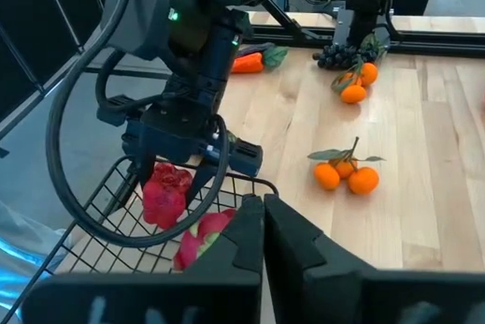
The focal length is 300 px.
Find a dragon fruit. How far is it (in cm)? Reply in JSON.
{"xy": [167, 185], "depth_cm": 35.2}
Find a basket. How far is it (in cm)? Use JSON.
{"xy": [113, 204], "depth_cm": 50.6}
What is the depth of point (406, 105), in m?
0.58
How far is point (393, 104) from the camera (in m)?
0.59
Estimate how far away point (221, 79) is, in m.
0.29
